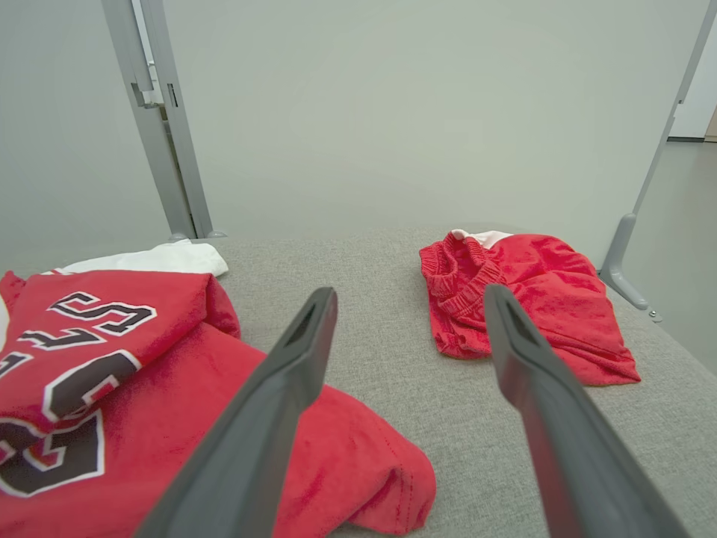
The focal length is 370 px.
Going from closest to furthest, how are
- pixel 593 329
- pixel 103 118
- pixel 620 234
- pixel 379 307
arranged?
pixel 593 329, pixel 379 307, pixel 103 118, pixel 620 234

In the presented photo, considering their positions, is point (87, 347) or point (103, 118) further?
point (103, 118)

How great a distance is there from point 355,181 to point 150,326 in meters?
0.551

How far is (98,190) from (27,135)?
124 mm

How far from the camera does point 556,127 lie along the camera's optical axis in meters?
0.704

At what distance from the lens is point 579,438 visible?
0.060 meters

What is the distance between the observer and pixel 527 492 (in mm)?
189

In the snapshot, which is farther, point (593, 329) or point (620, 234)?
point (620, 234)

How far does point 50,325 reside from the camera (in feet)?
0.720

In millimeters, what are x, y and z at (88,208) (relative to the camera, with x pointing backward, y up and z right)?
(-688, 106, -476)

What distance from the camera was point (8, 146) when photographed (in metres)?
0.621

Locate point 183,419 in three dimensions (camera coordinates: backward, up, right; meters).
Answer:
(-0.201, -0.079, -0.091)

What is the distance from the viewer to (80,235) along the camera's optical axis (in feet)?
2.334

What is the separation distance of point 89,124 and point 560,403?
76.9 centimetres

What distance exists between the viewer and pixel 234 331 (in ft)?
0.895

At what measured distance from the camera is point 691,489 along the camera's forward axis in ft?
0.609

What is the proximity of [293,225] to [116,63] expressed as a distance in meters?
0.371

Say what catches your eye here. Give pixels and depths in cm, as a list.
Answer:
- red shorts (575, 300): 26.2 cm
